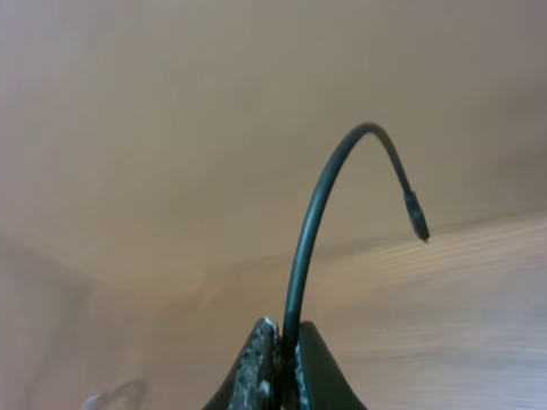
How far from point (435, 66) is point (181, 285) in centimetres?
65.3

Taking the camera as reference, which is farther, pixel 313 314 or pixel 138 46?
pixel 313 314

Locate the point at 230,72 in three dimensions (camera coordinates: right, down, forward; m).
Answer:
(-0.041, -0.129, 0.360)

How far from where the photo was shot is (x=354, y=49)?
31.1cm

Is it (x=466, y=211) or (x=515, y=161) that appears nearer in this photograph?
(x=515, y=161)

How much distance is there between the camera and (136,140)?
0.477m

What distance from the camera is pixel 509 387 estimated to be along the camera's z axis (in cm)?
34.5

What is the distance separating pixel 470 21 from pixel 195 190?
0.392 m

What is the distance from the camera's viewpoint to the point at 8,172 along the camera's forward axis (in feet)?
2.020

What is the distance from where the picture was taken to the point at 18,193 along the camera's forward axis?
0.668m

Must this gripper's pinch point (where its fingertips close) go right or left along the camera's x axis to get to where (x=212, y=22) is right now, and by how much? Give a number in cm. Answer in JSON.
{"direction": "left", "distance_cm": 5.8}

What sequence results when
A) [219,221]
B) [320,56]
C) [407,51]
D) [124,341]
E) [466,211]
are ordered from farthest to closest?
[124,341] > [219,221] > [466,211] > [320,56] > [407,51]

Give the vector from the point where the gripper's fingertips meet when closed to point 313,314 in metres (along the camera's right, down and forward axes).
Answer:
(0.055, 0.126, 0.444)

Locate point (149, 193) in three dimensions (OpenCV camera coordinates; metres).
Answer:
(-0.186, -0.018, 0.571)

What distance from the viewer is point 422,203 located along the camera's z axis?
450 millimetres

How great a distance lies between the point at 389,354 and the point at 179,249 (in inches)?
16.87

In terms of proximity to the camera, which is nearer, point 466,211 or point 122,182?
point 466,211

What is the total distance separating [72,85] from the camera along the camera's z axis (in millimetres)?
423

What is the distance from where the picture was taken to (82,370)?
841 millimetres

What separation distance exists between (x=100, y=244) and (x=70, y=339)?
1.178 ft

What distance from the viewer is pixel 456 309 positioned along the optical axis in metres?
0.417

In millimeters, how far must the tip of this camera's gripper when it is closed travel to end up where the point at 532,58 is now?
314

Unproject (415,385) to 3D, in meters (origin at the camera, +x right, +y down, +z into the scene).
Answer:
(0.157, 0.200, 0.399)

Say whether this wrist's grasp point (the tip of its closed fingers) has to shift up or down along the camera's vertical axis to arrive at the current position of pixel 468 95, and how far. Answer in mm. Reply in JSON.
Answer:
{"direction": "up", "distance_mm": 133}

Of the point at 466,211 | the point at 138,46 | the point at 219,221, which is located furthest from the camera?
the point at 219,221

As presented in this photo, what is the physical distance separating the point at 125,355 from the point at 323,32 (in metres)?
0.733

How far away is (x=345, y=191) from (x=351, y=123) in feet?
0.371
